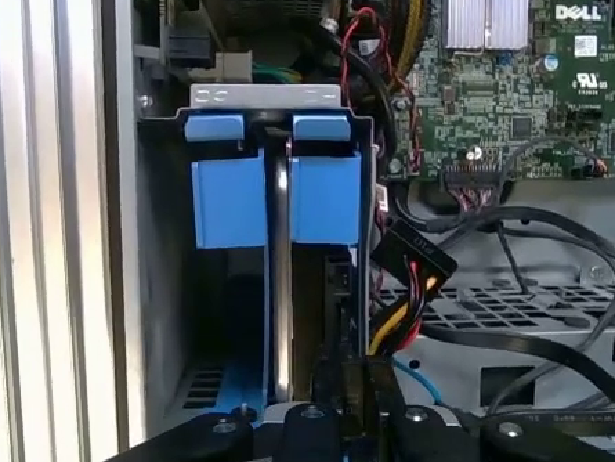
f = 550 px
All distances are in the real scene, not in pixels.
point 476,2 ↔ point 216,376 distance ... 232 mm
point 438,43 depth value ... 294 mm
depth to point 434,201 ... 312 mm
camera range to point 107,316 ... 320 mm
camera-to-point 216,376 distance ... 244 mm
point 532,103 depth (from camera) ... 302 mm
